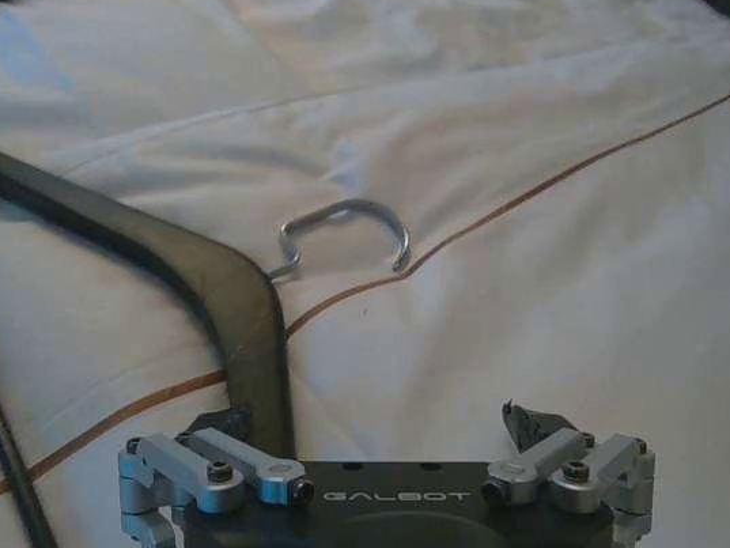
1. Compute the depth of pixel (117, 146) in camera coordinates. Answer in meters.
I'd say 0.346 meters.
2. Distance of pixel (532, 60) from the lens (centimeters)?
Roughly 64.1 centimeters from the viewpoint.
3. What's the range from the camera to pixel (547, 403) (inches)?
About 10.1 inches from the camera.
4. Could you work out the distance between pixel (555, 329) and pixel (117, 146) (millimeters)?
294 millimeters or so.
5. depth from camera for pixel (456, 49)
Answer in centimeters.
Its depth is about 58.9 centimeters.
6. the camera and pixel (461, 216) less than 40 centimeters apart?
Yes
